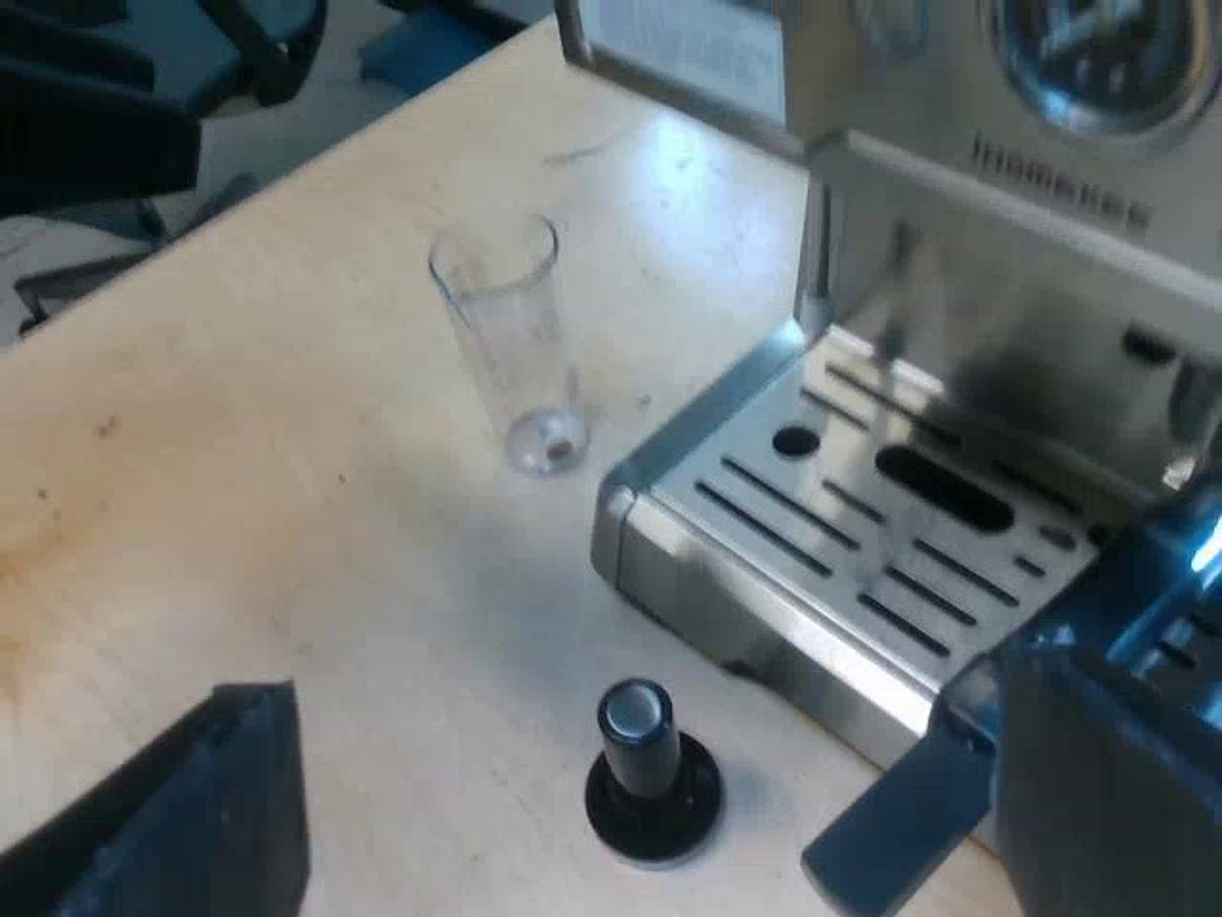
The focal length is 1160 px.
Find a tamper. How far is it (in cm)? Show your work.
Location: (648, 774)
Edge pixels: (595, 763), (720, 782)
Size in pixels = sqrt((720 - 595)^2 + (782 - 763)^2) = 126 px
True size ≈ 4.6 cm
Distance = focal length * true size / size in pixels = 1160 * 4.6 / 126 = 42.3 cm
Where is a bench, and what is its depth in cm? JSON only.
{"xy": [289, 478], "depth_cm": 55.6}
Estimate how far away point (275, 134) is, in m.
2.040
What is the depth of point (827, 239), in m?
0.430
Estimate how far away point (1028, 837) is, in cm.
10.3
